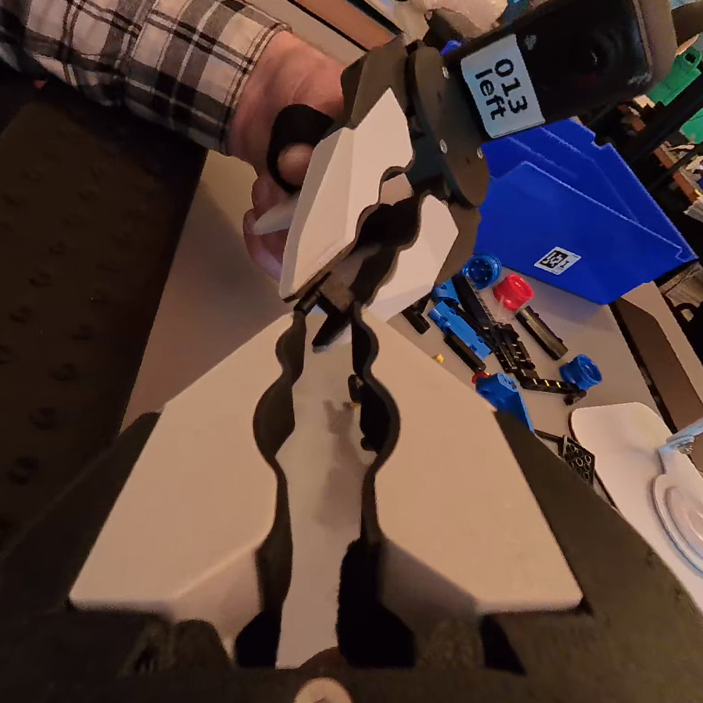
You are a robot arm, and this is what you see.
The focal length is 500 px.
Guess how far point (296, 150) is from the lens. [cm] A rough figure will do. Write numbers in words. nineteen centimetres
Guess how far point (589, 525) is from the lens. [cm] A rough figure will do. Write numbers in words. seven centimetres
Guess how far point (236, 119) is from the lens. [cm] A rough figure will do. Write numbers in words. twenty-nine centimetres
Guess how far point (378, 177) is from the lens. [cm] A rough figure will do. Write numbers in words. eighteen centimetres
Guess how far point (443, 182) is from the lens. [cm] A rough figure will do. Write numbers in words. twenty-two centimetres
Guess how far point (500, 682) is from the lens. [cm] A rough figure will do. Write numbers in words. five centimetres
